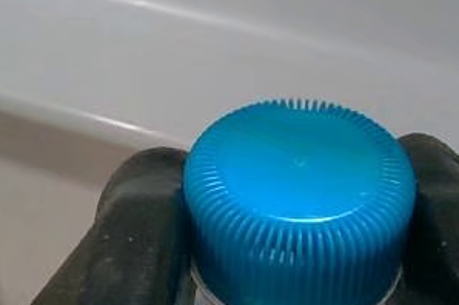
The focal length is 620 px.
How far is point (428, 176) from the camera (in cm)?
8.1
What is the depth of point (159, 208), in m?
0.074
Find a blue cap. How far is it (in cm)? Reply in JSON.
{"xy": [299, 188], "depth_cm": 7.7}
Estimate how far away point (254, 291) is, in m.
0.076
